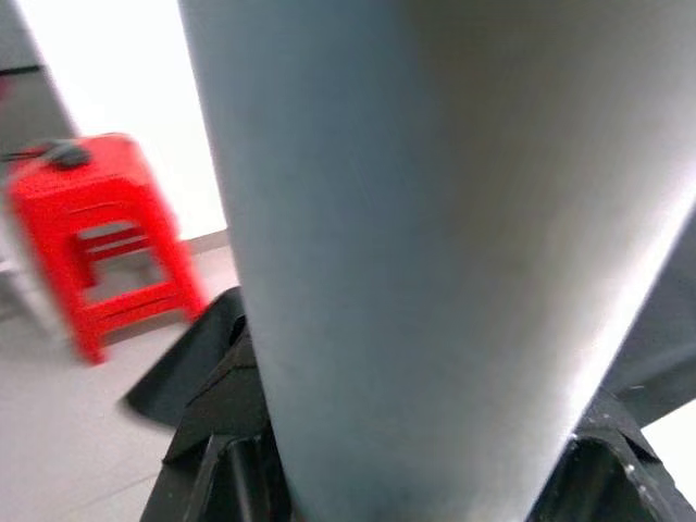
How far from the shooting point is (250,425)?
0.199 ft

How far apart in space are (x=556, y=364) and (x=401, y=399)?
0.02 m

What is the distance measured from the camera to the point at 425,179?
0.04m

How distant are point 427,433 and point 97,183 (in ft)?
3.13

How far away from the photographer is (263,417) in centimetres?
6.2

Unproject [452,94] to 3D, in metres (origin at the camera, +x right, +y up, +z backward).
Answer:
(0.008, 0.013, -0.034)

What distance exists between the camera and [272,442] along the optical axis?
0.06 m

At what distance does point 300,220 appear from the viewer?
43 millimetres

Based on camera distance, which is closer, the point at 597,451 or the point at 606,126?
the point at 606,126

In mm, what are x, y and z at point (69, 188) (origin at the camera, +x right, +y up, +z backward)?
(-538, 130, -838)

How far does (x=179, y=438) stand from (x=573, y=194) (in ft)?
0.19

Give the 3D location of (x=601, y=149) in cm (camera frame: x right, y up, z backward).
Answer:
(2.1, 0.9, -3.7)

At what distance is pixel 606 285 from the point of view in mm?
45

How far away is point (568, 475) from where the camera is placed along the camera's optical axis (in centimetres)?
6.3

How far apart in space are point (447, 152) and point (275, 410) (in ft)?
0.13

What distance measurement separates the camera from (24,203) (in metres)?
0.81

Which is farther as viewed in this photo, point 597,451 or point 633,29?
point 597,451

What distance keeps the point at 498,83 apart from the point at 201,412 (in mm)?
58

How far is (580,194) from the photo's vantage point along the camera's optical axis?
0.126 feet
